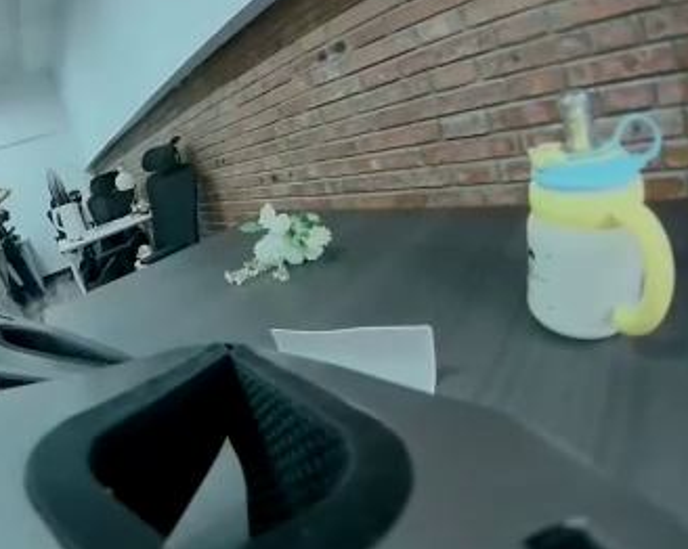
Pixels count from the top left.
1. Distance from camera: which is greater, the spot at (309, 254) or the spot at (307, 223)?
The spot at (307, 223).
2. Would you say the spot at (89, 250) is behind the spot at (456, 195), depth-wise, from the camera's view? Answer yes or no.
Yes.
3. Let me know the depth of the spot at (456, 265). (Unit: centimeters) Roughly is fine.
Roughly 49cm.
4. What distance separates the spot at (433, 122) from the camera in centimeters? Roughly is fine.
Roughly 76cm.
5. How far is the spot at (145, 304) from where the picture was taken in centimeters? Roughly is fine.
Roughly 56cm.
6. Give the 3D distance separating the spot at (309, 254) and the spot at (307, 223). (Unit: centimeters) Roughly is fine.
Roughly 12cm.
